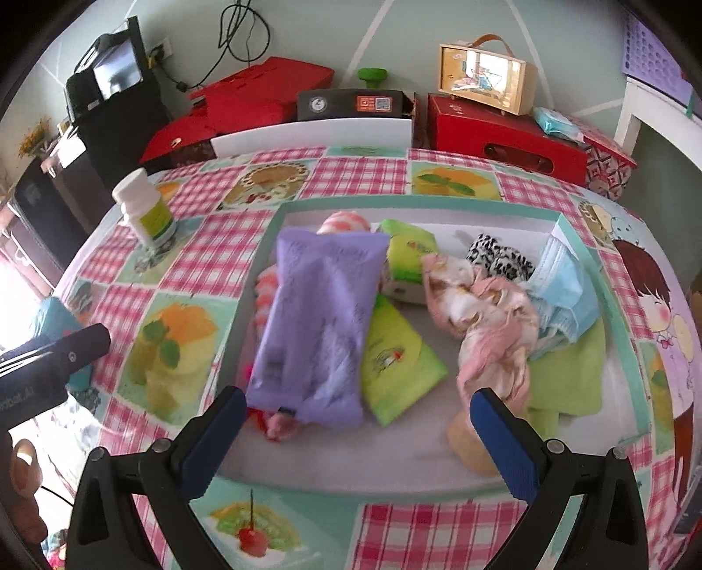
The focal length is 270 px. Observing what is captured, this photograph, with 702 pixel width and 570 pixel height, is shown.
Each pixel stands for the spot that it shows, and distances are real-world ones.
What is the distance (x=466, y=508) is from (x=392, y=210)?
0.796 ft

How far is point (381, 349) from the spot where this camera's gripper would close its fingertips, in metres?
0.024

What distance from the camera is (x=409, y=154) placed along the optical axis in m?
0.332

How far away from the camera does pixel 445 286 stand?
0.481ft

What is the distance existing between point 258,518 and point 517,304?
20.0 cm

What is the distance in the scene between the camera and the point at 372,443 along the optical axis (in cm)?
14.3

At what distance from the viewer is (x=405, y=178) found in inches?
11.75

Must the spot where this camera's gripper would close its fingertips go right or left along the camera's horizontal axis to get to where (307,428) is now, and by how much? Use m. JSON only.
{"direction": "left", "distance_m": 0.030}

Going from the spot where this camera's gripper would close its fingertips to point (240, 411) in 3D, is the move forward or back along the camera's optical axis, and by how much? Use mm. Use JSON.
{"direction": "back", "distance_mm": 33}

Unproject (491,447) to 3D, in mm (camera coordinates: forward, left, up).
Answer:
(80, -49, -50)

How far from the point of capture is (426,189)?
0.282 metres

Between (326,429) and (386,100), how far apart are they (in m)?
0.471

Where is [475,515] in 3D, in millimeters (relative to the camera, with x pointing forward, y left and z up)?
(111, -70, -120)

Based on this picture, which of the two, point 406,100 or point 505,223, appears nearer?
point 505,223

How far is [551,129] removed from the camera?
0.334 m

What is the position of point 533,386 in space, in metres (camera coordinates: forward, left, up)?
(0.139, -0.112, -0.049)

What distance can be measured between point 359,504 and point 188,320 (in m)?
0.199

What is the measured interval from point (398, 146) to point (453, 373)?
390mm

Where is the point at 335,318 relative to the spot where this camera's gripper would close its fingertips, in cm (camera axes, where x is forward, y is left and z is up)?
(0.4, 1.1, 3.2)

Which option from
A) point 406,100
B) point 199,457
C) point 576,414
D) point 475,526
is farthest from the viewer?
point 406,100

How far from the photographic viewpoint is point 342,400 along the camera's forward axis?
0.125 m

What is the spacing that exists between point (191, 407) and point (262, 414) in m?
0.074

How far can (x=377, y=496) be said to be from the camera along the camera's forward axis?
125mm

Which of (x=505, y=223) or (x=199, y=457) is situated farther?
(x=505, y=223)

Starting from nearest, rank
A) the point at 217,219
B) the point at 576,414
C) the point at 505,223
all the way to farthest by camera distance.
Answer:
the point at 576,414 < the point at 505,223 < the point at 217,219

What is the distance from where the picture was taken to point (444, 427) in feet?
0.471
